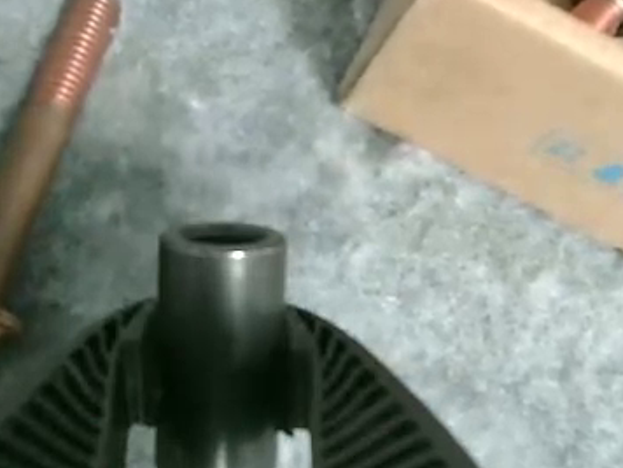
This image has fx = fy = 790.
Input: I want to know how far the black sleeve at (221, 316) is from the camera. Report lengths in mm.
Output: Approx. 109 mm.
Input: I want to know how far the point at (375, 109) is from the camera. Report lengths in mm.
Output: Approx. 150 mm.
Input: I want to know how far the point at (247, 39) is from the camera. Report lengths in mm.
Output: Approx. 157 mm.
